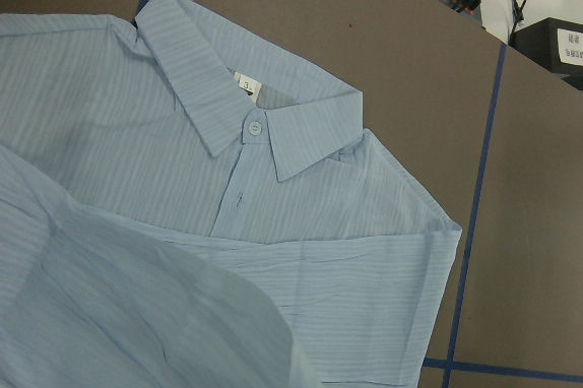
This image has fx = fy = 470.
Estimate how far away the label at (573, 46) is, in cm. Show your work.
True span ~ 5.1 cm
Edges: (573, 31), (573, 64)
Span in pixels = 64 - 31 = 33 px
Depth = focal length * true span / span in pixels = 470 * 5.1 / 33 = 72.6 cm
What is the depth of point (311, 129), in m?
0.45
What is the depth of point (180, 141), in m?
0.39
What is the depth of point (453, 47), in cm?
54.7
